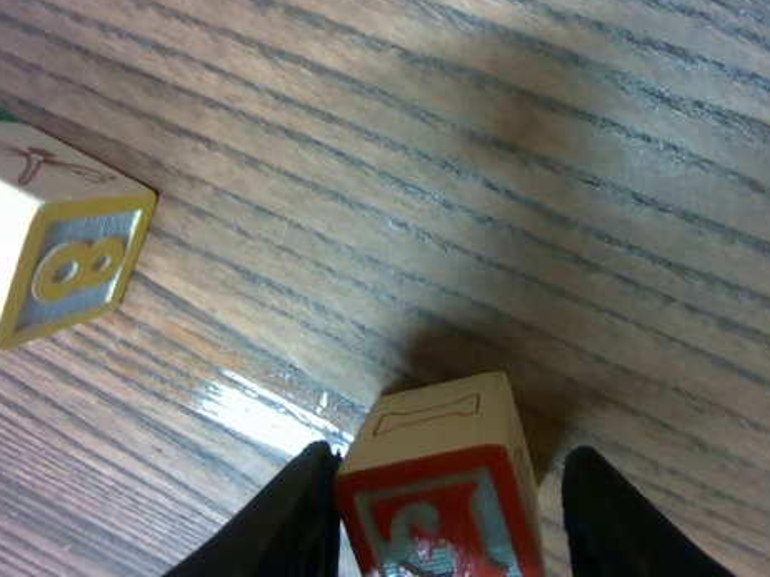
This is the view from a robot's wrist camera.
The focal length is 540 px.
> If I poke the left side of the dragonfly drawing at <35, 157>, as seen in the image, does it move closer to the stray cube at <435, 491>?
Yes.
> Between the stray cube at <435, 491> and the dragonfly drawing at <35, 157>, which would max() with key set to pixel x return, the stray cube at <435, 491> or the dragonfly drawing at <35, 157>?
The stray cube.
